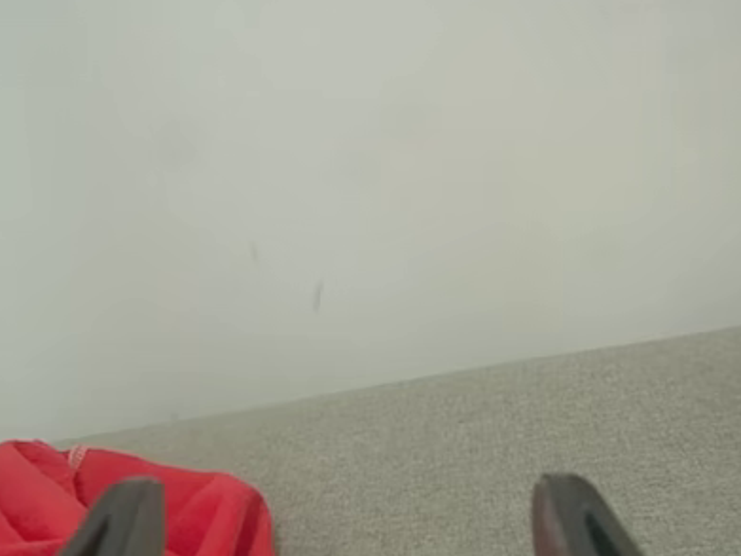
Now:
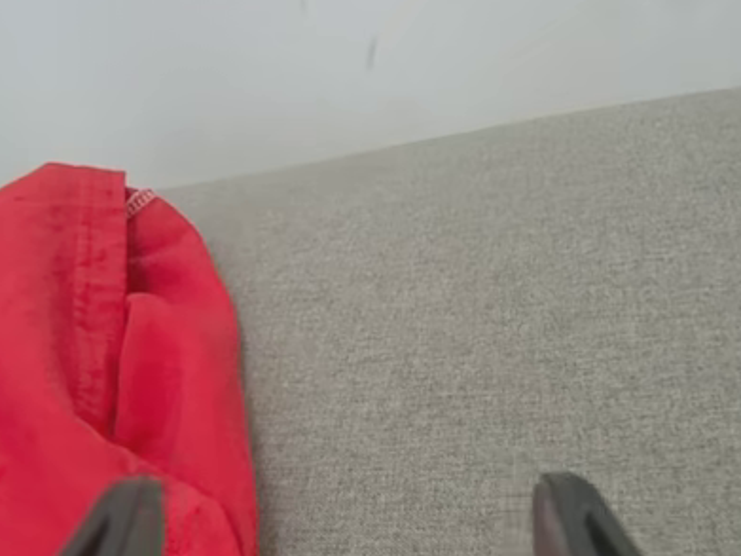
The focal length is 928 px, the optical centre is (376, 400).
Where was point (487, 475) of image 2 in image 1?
out of view
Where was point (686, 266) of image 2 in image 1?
[673, 525]
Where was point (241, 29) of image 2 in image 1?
[197, 277]
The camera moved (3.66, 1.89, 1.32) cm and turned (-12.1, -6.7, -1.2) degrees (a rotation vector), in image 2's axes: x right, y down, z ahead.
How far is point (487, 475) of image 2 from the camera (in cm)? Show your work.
Match in image 1: out of view, so can't triangulate
Estimated depth ≈ 21.6 cm
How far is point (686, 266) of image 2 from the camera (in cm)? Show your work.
Match in image 1: (673, 525)
Lens distortion: small
Without the rotation = (673, 525) rotated by (12.1, 6.7, 1.2) degrees = (795, 337)
Shift in x = 795 - 686 = 109 px
Pixels from centre = 795 - 376 = 419 px
Depth = (focal length · move right - pixels from centre · move ahead) / shift = (928 · 3.66 - 419 · 1.32) / 109 = (3396.48 - 553.08) / 109 = 2843.4 / 109 = 26.1 cm
